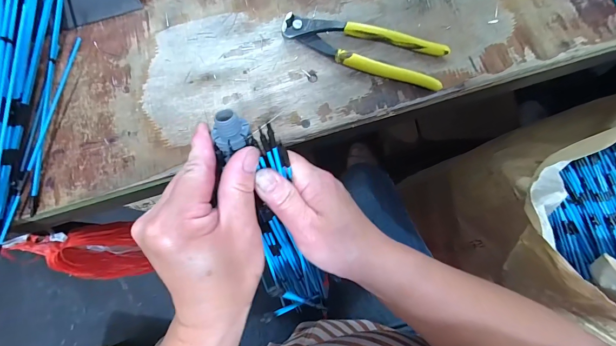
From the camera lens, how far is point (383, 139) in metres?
1.01

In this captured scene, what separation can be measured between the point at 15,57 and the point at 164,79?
0.12 metres

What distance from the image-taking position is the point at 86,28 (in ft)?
1.06

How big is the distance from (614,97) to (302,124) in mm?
461

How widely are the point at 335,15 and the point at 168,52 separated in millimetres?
178

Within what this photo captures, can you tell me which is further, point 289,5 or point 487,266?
point 487,266

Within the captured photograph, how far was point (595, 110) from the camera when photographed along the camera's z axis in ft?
1.42

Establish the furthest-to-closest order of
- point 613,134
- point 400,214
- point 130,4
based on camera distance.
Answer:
point 400,214 → point 130,4 → point 613,134

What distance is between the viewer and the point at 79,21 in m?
0.32

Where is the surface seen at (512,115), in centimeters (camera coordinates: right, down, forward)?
(52.1, -14.5, 76.5)

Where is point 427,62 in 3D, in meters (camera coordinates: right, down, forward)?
(0.121, -0.112, 0.306)

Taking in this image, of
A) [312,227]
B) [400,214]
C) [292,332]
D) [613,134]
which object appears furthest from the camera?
[400,214]

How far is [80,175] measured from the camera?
0.29m

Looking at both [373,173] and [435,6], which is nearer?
[435,6]

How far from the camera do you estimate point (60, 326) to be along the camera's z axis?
1.02 meters

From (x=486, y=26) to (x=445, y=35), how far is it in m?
0.04

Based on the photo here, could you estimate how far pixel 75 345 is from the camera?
3.302ft

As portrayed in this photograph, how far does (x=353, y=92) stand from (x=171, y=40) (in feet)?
0.65

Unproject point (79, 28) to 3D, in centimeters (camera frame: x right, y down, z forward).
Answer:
(-24.0, -15.2, 32.4)

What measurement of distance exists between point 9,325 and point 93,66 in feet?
4.04

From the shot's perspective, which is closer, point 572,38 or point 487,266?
point 572,38

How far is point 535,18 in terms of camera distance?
314mm

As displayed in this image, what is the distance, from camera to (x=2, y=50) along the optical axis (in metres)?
0.27
